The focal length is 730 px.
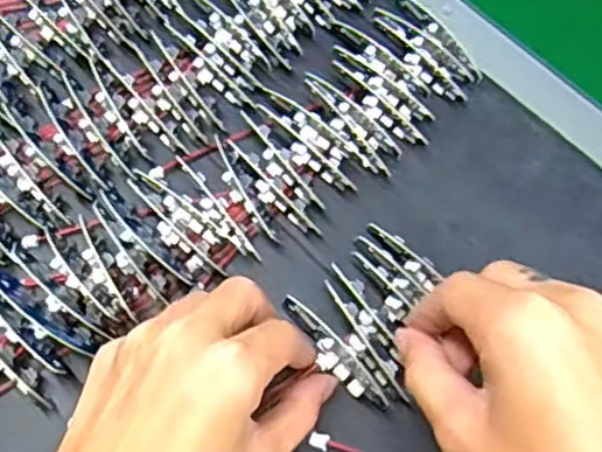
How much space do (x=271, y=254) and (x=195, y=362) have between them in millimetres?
111

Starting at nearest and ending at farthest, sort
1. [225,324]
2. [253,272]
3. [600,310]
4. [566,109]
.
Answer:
[600,310] < [225,324] < [253,272] < [566,109]

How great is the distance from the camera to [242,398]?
0.859 feet

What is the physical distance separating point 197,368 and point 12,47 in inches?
8.55

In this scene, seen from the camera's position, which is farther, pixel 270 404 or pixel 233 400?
pixel 270 404

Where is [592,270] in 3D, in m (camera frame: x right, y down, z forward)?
(0.144, 0.022, 0.381)

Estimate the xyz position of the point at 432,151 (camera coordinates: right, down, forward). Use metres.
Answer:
(0.068, -0.040, 0.392)

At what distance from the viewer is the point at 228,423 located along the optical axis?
0.852 feet

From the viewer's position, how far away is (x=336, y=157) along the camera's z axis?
0.371m

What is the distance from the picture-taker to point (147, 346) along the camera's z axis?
0.273 m

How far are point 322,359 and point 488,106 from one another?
0.168 meters

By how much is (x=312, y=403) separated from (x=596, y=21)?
125.3 centimetres

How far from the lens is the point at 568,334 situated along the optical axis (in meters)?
0.231

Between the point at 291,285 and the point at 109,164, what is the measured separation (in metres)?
0.111

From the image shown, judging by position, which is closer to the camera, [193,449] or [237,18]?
[193,449]

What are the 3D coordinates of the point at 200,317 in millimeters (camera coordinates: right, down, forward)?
(-39, 35, 278)

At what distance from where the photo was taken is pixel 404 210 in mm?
380

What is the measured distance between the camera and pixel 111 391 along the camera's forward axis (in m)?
0.272

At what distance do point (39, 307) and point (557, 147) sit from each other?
10.77 inches

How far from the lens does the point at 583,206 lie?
0.387 meters

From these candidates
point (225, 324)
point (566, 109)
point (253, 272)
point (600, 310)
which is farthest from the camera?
point (566, 109)

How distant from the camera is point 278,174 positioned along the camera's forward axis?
366mm
